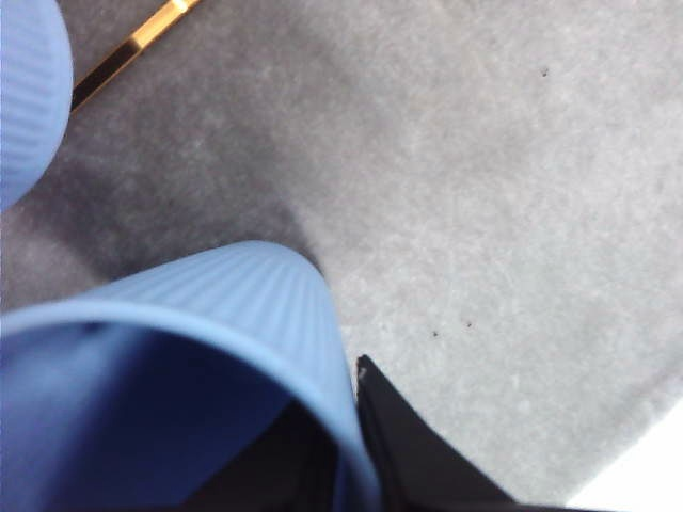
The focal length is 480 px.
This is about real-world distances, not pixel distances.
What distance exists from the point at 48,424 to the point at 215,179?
94 mm

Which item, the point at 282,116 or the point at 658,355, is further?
the point at 658,355

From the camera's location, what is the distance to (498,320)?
0.650 ft

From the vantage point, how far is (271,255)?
0.16 meters

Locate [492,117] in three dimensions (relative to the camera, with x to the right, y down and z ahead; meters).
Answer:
(0.054, -0.052, 0.182)

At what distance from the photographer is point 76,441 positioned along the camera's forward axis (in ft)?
0.39

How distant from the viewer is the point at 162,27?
16.3 cm

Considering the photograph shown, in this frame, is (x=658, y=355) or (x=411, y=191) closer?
(x=411, y=191)

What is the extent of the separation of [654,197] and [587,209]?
0.03 m

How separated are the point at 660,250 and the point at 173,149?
0.638 feet

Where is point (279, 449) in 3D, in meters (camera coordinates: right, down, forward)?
(-0.012, 0.032, 0.080)

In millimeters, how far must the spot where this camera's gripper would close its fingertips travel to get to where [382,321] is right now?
71

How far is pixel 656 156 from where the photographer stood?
0.627 ft

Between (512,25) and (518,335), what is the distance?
0.12 m

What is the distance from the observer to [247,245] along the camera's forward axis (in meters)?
0.17

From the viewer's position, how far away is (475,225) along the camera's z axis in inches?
7.46

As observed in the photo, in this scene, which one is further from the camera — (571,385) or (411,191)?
(571,385)

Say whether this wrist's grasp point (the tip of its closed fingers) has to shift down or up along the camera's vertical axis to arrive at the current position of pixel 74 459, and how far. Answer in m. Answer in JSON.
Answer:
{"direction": "down", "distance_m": 0.019}

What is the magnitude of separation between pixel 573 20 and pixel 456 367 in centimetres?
13.9

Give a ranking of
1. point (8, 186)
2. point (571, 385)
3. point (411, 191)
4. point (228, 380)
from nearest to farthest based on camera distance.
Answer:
point (8, 186)
point (228, 380)
point (411, 191)
point (571, 385)

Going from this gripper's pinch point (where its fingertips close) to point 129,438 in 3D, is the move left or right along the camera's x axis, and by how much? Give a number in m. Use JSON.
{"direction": "left", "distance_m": 0.059}

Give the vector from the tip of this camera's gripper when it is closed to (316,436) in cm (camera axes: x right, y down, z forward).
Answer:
(-0.7, 0.2, -3.9)

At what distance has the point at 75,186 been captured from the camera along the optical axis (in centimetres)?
17.2

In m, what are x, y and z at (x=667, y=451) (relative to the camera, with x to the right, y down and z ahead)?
(0.144, 0.088, 0.219)

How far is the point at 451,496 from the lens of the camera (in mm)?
67

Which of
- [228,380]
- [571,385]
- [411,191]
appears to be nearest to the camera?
[228,380]

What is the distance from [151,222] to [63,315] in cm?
9.1
